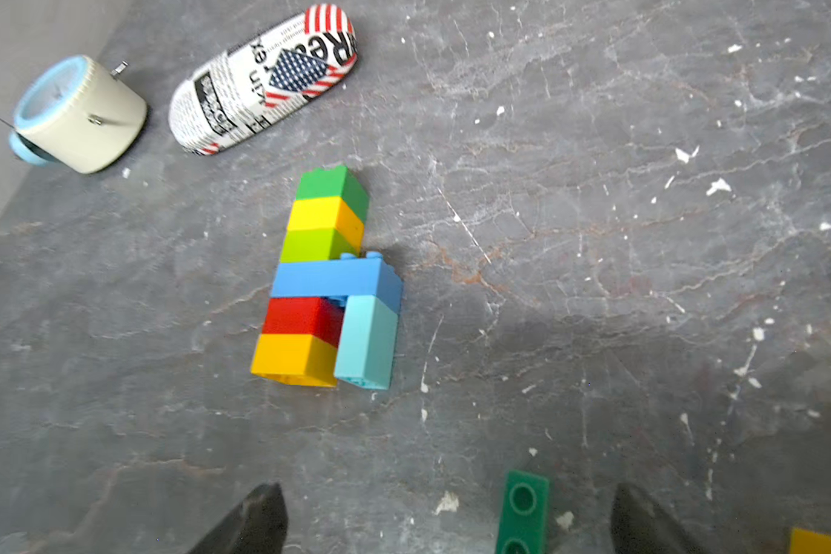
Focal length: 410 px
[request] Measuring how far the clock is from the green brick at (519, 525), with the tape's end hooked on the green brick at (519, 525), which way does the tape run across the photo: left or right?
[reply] Left.
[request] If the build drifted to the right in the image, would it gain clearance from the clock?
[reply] Yes.
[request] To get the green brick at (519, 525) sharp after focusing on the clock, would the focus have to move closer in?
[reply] Yes.
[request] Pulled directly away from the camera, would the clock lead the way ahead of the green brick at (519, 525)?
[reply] Yes.
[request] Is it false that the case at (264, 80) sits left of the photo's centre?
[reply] No.
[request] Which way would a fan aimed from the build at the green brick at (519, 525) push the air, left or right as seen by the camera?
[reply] Right.
